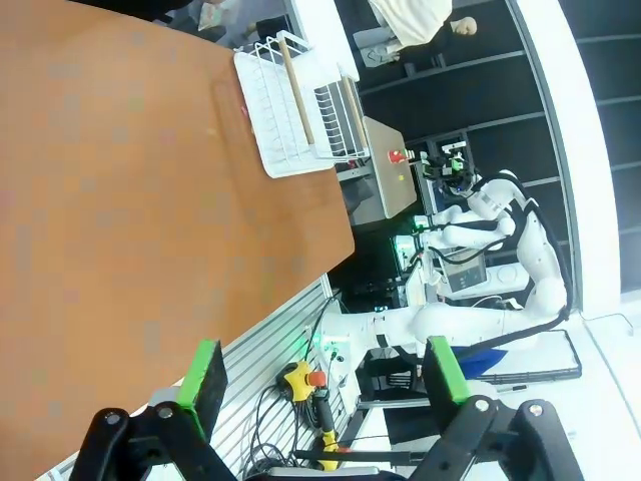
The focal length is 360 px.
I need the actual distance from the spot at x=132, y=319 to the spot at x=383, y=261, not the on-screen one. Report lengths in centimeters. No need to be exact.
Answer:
roughly 180 cm
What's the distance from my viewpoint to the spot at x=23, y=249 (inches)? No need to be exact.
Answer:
12 in, roughly.
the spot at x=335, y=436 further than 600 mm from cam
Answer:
yes
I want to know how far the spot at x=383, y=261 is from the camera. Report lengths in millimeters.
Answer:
It's roughly 2115 mm from the lens.
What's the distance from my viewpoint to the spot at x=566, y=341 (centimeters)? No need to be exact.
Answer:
Its depth is about 345 cm.
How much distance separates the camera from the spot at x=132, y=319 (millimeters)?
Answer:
Close to 423 mm.
